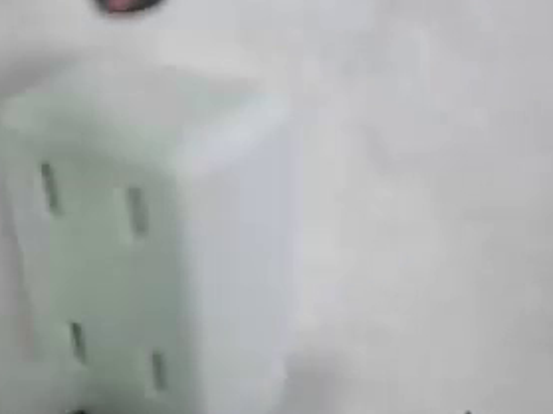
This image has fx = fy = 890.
Query: In terms of depth, which comes first from the camera: the point at (367, 379) or the outlet socket @ (145, 274)?
Result: The outlet socket @ (145, 274)
Query: please estimate depth for the point at (482, 252)
Result: 0.133 metres
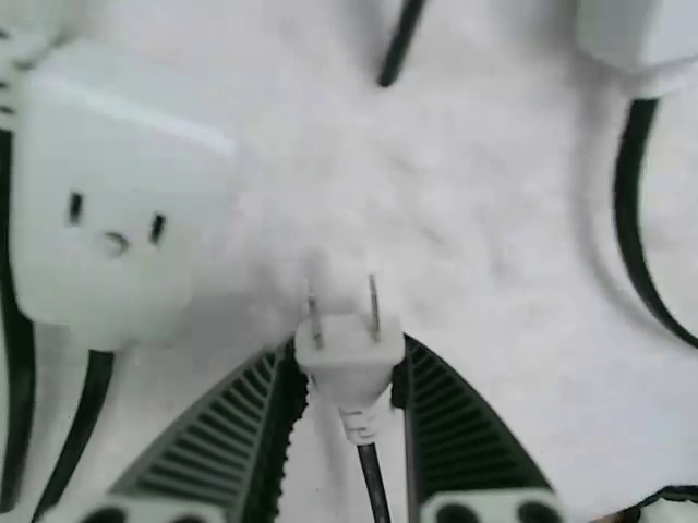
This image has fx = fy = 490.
Query: In terms of depth, which comes first from the camera: the point at (271, 15) or the point at (385, 230)?
Result: The point at (271, 15)
Query: please estimate depth for the point at (505, 260)
Result: 0.119 metres
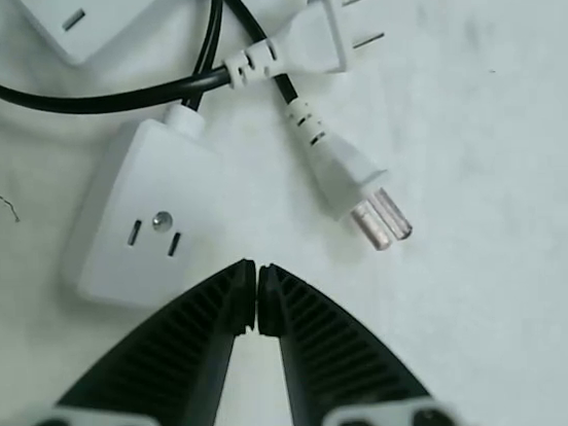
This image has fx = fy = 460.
Query: In terms of depth, which comes first from the camera: the point at (49, 98) or the point at (328, 228)?
Result: The point at (49, 98)
Query: please estimate depth for the table @ (501, 312)
Result: 0.157 metres
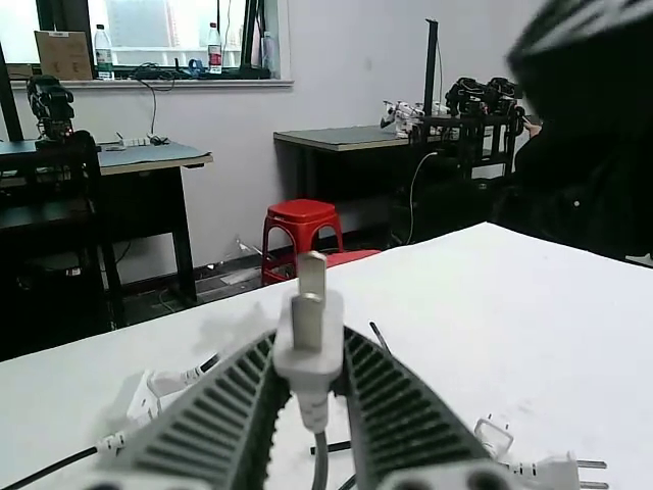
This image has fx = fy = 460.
Query: In terms of depth, which comes first from the camera: the loose plug @ (556, 473) or the prongs @ (311, 274)?
Result: The prongs
Query: please estimate depth for the point at (259, 37)
Result: 2.334 metres
